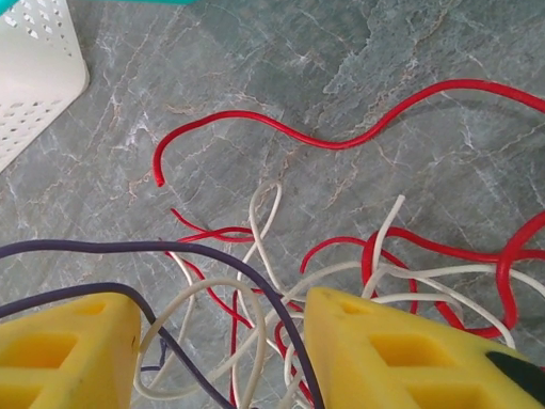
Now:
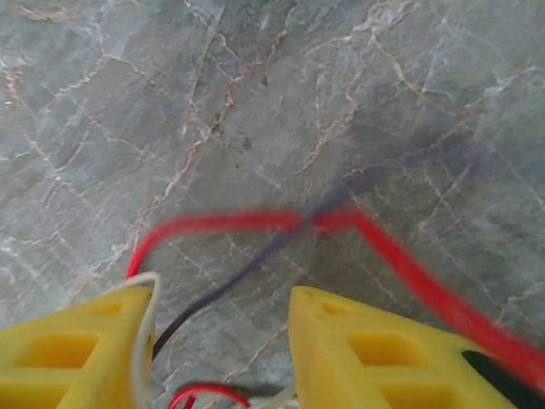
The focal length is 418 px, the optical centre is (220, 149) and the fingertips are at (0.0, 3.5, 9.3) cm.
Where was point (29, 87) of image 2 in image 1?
[170, 153]
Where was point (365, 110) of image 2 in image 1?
[362, 173]
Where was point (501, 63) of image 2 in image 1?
[436, 148]
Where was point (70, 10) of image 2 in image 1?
[196, 108]
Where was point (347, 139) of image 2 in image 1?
[352, 189]
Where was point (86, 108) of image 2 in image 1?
[203, 166]
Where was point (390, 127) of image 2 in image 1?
[376, 183]
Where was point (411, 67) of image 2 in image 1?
[387, 149]
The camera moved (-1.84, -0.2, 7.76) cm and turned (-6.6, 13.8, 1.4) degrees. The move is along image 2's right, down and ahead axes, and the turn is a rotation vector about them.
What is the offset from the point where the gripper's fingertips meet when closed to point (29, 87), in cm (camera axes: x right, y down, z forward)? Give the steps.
In image 1: (170, 153)
Lens distortion: small
With the camera's turn undone = (170, 153) rotated by (6.6, -13.8, -1.4) degrees = (62, 106)
Disparity in x = 62 - 29 = 33 px
Pixels from centre = 62 - 220 = -158 px
Depth = (focal length * move right - pixels from centre * move ahead) / disparity = (418 * (-1.84) - (-158) * 7.76) / 33 = (-769.12 - (-1226.08)) / 33 = 456.96 / 33 = 13.8 cm
Right of the camera = (x - centre x) * depth / focal length = (29 - 220) * 13.8 / 418 = -6.3 cm
Down from the camera = (y - centre y) * depth / focal length = (87 - 149) * 13.8 / 418 = -2.0 cm
From the fingertips = (right, down, depth) - fingertips = (-6.3, -2.0, 13.8) - (0.0, 3.5, 9.3) = (-6.3, -5.5, 4.5) cm
If I closed now, would that point be between the fingertips? no
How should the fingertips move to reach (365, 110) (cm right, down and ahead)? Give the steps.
In image 1: (362, 173)
Lens distortion: small
With the camera's turn undone = (362, 173) rotated by (6.6, -13.8, -1.4) degrees = (256, 122)
Disparity in x = 256 - 365 = -109 px
Pixels from centre = 256 - 220 = 36 px
Depth = (focal length * move right - pixels from centre * move ahead) / disparity = (418 * (-1.84) - 36 * 7.76) / (-109) = (-769.12 - 279.36) / (-109) = -1048.48 / (-109) = 9.6 cm
Right of the camera = (x - centre x) * depth / focal length = (365 - 220) * 9.6 / 418 = 3.3 cm
Down from the camera = (y - centre y) * depth / focal length = (110 - 149) * 9.6 / 418 = -0.9 cm
From the fingertips = (right, down, depth) - fingertips = (3.3, -0.9, 9.6) - (0.0, 3.5, 9.3) = (3.3, -4.4, 0.3) cm
If I closed now, would that point be between the fingertips? no
